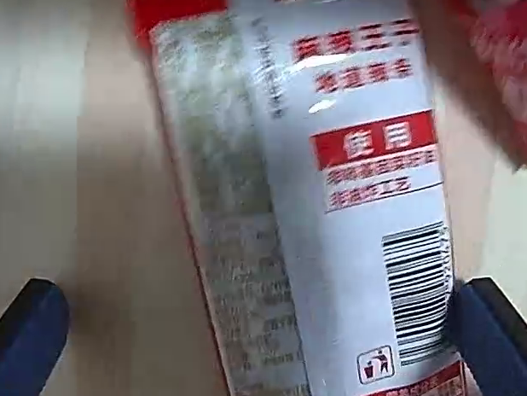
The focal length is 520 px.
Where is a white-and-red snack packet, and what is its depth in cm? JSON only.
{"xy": [289, 74], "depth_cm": 10.6}
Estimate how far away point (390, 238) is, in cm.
10.7
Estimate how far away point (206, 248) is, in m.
0.11
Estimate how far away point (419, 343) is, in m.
0.11
